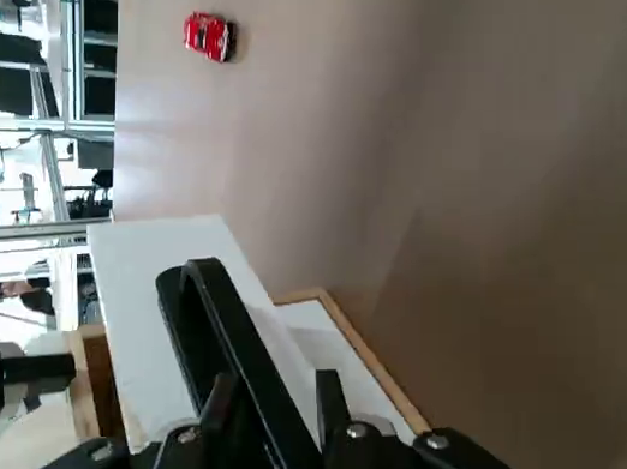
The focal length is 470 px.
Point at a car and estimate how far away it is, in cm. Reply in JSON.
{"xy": [209, 32], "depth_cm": 54.6}
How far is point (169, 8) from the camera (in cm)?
74.2
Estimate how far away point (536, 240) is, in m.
0.238
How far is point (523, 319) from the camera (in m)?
0.248
